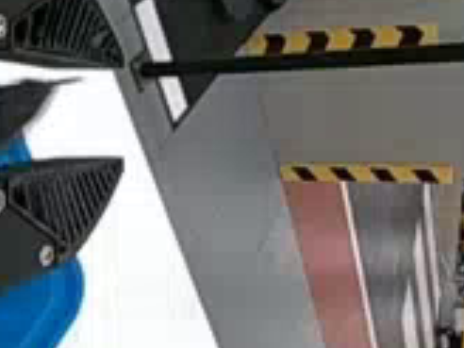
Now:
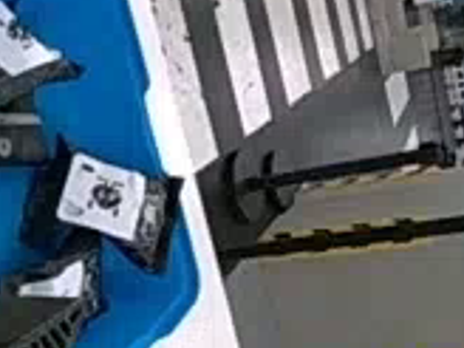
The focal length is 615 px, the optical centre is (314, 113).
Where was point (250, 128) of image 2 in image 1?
out of view
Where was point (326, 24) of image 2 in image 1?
out of view
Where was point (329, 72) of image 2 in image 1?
out of view
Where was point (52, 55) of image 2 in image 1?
out of view
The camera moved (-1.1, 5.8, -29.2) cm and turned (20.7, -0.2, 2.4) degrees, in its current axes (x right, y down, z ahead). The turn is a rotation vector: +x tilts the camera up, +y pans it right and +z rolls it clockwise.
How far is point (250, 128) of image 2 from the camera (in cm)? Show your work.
Same point in image 1: out of view, so can't triangulate
Depth ≈ 298.2 cm
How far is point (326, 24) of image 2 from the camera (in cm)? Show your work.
Same point in image 1: out of view, so can't triangulate
Depth ≈ 482.1 cm
